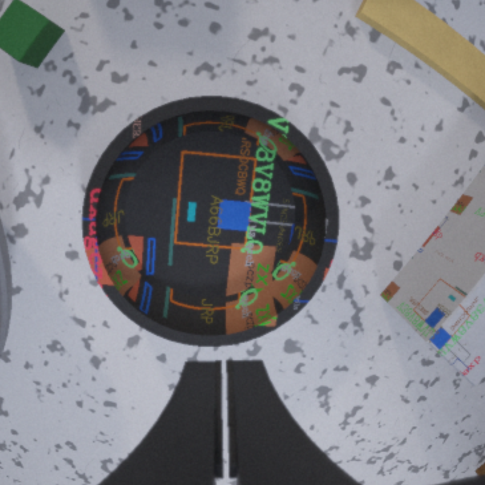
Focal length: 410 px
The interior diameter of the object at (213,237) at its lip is 3.0 inches.
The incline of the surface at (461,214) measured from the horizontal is 90°.
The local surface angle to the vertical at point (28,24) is 90°.
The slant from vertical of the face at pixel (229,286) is 90°.
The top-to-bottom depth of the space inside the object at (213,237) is 0.8 inches.
